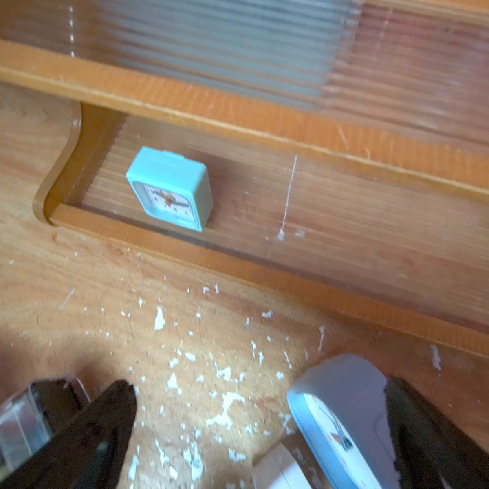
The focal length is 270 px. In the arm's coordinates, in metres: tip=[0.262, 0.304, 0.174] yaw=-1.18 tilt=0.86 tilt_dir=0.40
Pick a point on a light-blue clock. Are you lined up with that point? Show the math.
Light-blue clock: pixel (336, 418)
Spot straight below the gripper: (261, 375)
Error right in the picture: about 0.044 m
Error up in the picture: about -0.017 m
Picture right, in the arm's axes = (cos(yaw), sin(yaw)) = (cos(-1.18), sin(-1.18)) = (0.381, -0.925)
Picture up, in the arm's axes = (-sin(yaw), cos(yaw)) = (0.925, 0.381)
Move = error right * picture right + error up * picture up = 0.044 * (0.381, -0.925) + (-0.017) * (0.925, 0.381) = (0.001, -0.047) m
Goal = tip + move = (0.262, 0.304) + (0.001, -0.047) = (0.263, 0.257) m
Length of the move = sqrt(0.001^2 + (-0.047)^2) = 0.047 m
Lined up (within 0.02 m)? 0.047 >= 0.02, so no
